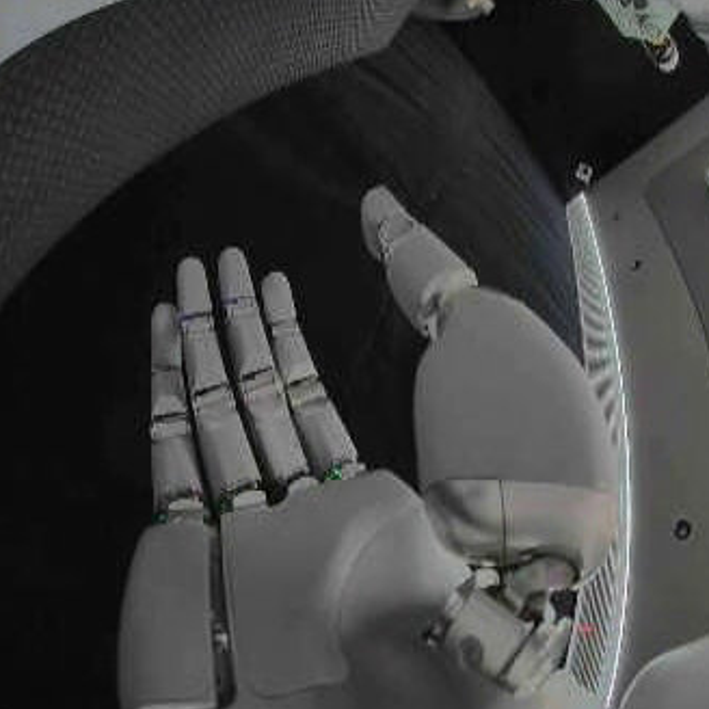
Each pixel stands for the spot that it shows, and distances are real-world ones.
- Kindly provide the distance between the point at (537,297) and the point at (184,22). A rough figure will do. Tell me briefly.
- ~1.8 m
